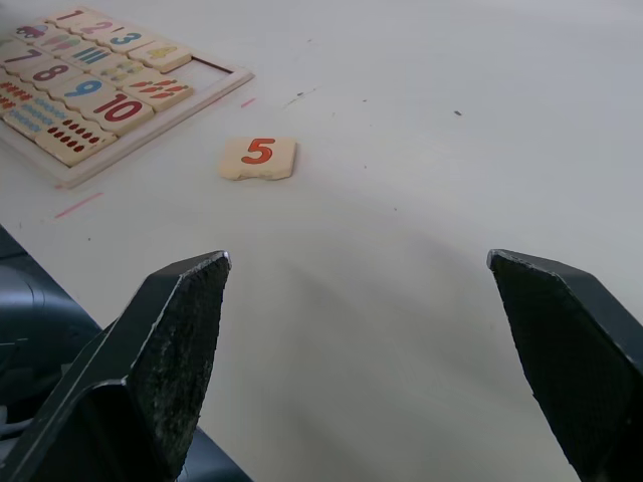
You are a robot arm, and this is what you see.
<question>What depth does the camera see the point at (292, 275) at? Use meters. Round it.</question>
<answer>Estimated at 0.15 meters.</answer>
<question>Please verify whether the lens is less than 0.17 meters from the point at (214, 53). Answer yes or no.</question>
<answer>No.</answer>
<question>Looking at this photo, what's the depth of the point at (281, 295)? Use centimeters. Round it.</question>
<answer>About 14 centimeters from the camera.</answer>
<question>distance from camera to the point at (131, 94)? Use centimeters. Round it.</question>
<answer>The depth is 23 centimeters.</answer>
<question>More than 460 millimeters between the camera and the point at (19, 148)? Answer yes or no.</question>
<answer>No.</answer>
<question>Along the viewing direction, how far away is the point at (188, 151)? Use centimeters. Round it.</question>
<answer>It's 20 centimeters away.</answer>
